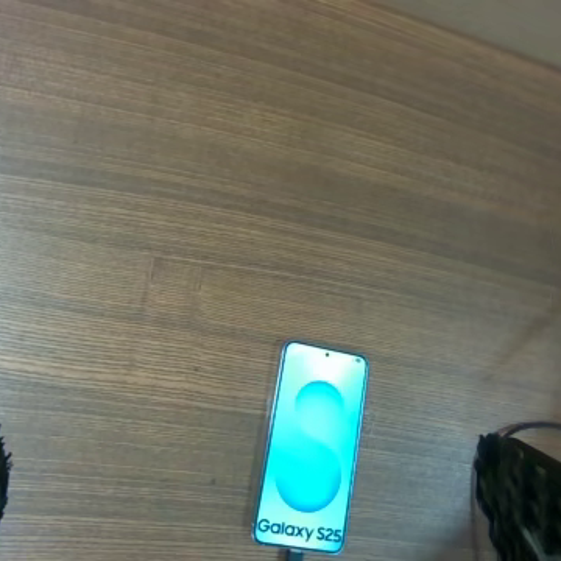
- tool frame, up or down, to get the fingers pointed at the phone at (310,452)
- down
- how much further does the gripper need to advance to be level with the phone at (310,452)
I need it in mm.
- 209mm
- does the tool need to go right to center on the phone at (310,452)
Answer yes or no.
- yes
